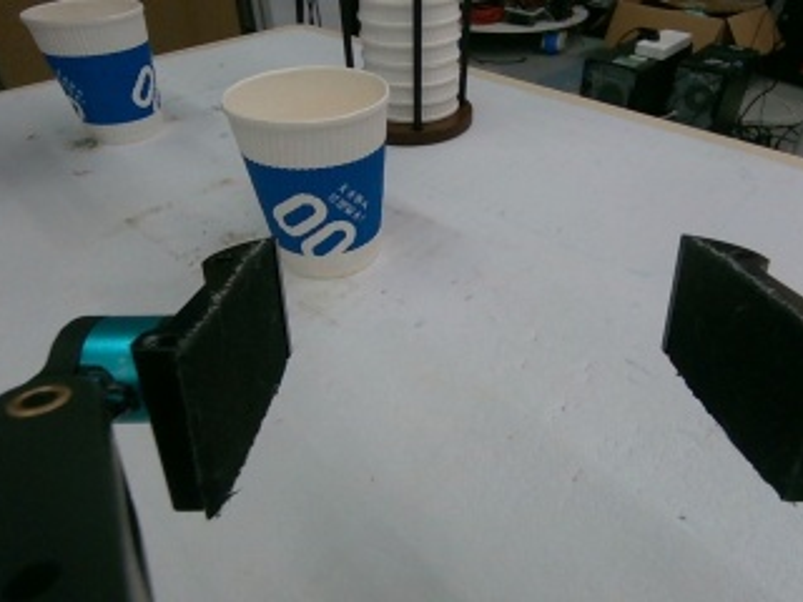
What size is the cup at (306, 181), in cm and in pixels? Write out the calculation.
True size ≈ 10.8 cm
Edge pixels: (306, 68), (306, 274)
Size in pixels = 274 - 68 = 206 px
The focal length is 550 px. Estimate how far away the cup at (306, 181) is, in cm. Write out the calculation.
Distance from the camera = focal length × true size / size in pixels = 550 × 10.8 / 206 = 28.8 cm
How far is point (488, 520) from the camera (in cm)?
19.0
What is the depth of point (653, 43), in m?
1.64
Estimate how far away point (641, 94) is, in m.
1.60
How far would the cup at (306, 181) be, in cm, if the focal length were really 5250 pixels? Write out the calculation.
Distance from the camera = focal length × true size / size in pixels = 5250 × 10.8 / 206 = 275.2 cm
